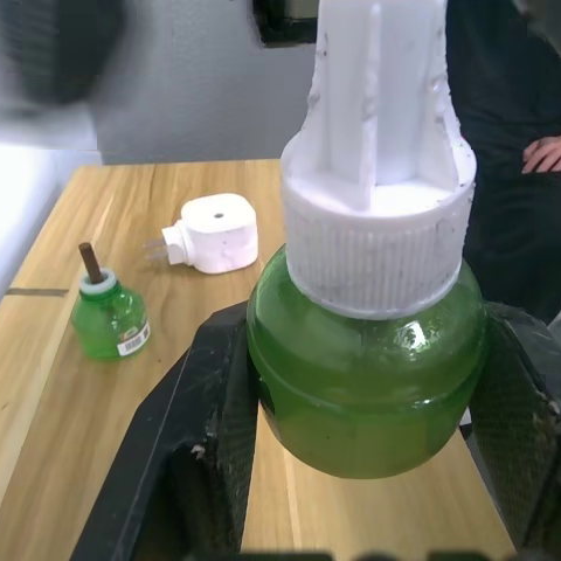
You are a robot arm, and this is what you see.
How much is the distance from the wooden table @ x=29, y=385 to the round green bottle @ x=366, y=385? Roughly 30.0 centimeters
Determine the physical width of the heater @ x=213, y=233. Roughly 7.5 centimeters
What distance is the wooden table @ x=29, y=385 from the camera at? Roughly 29.0 centimeters
